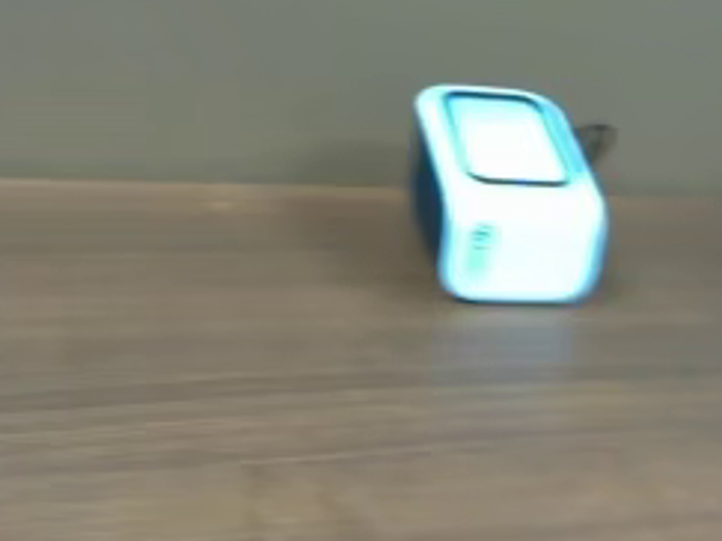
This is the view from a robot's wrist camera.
Give me the direct distance from pixel (619, 236) to pixel (551, 304). Use m.

0.122

Depth check: is pixel (619, 236) in front of pixel (497, 185) from the camera's point of view?

No

Estimate the distance from the camera to pixel (551, 304). Use m.

0.549

Could you work out the distance between pixel (132, 393) and pixel (497, 185)? Use m.

0.227

does the camera sit more than 0.2 m from pixel (583, 242)

Yes

